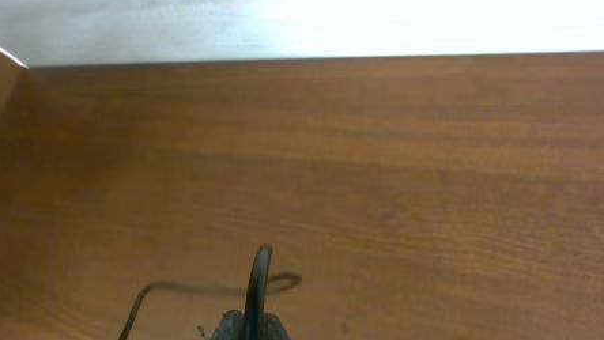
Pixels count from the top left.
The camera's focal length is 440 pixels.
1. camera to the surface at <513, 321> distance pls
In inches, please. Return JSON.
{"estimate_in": 16.4}
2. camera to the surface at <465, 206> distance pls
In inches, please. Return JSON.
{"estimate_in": 18.6}
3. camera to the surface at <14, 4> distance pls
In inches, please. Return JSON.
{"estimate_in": 24.8}
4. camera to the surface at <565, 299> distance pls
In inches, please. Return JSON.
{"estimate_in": 16.3}
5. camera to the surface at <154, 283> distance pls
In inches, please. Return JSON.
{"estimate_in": 21.0}
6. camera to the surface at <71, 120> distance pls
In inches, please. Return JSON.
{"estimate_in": 27.6}
